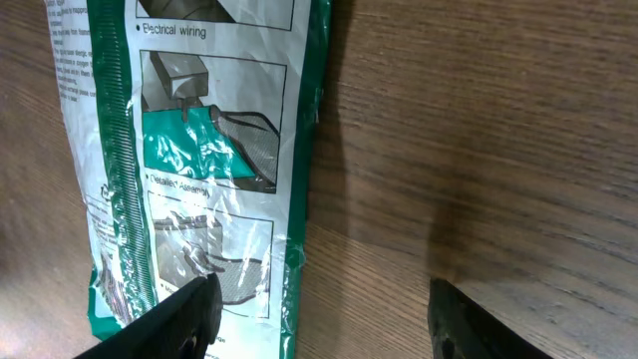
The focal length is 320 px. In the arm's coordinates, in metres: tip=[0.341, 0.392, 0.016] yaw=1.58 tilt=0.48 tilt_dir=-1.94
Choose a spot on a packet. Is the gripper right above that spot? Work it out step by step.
Packet: pixel (191, 74)
Where the gripper would land: (344, 262)
Error right in the image ≈ -0.043 m
Error up in the image ≈ 0.063 m
Image right, in the arm's axes = (cos(yaw), sin(yaw)) = (cos(1.58), sin(1.58)) = (-0.009, 1.000)
Image up, in the arm's axes = (-sin(yaw), cos(yaw)) = (-1.000, -0.009)
Move = error right × image right + error up × image up = -0.043 × (-0.009, 1.000) + 0.063 × (-1.000, -0.009) = (-0.063, -0.044) m
New position = tip + move = (0.341, 0.392) + (-0.063, -0.044) = (0.278, 0.348) m
Length of the move = √((-0.063)² + (-0.044)²) = 0.077 m
Lined up (within 0.02 m)? 0.077 ≥ 0.02, so no
